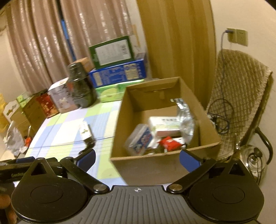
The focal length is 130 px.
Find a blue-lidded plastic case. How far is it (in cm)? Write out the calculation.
Location: (140, 139)
Opposite edges: (130, 154), (149, 126)
Apparent span = sqrt((149 - 130)**2 + (154 - 126)**2) = 34 px
Actual span ~ 8.6 cm
Distance = focal length * actual span / apparent span = 130 * 8.6 / 34 = 32.9 cm
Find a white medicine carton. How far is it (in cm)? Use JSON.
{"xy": [164, 125], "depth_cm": 36.2}
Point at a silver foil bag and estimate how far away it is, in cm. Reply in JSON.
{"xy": [185, 117], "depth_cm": 33.7}
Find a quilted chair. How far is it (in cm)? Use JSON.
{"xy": [241, 96], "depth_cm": 50.1}
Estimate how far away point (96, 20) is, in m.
1.12
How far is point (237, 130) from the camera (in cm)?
56.2
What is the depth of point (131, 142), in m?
0.30
